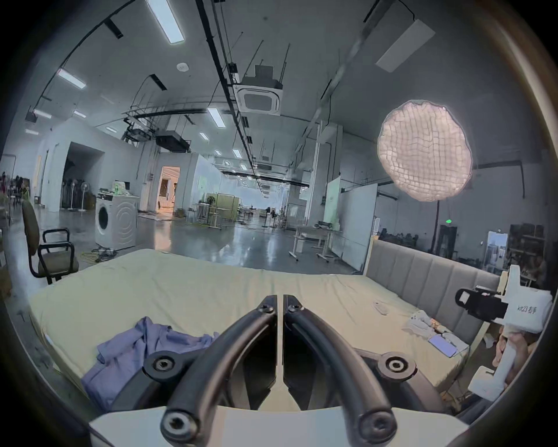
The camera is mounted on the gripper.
Which of the surface at <361, 347> and the surface at <300, 187> is at the greater distance from the camera? Tell me briefly. It's the surface at <300, 187>.
How far away from the viewer does the surface at <278, 265> sit? Tell me briefly. 9.7 feet or so.
How far away from the viewer does the surface at <298, 149> sit? Tell me briefly. Maybe 24.7 feet.
Could you tell me how far apart the surface at <300, 187> and the surface at <278, 184> really are? Tell me briefly. Somewhere around 3.5 feet.
Please estimate how far the surface at <248, 240> lies from the surface at <278, 265>. Tell me briefly. Best guess: 6.5 feet.
Depth comparison between the surface at <248, 240> and the surface at <182, 177>: which is farther? Tell me briefly. The surface at <182, 177>.
Need depth of the surface at <278, 184> from the camera. Tell me briefly. Roughly 25.1 feet from the viewpoint.
Tell me the distance between the surface at <361, 347> and the surface at <182, 177>. Tell me briefly. Approximately 25.8 feet.
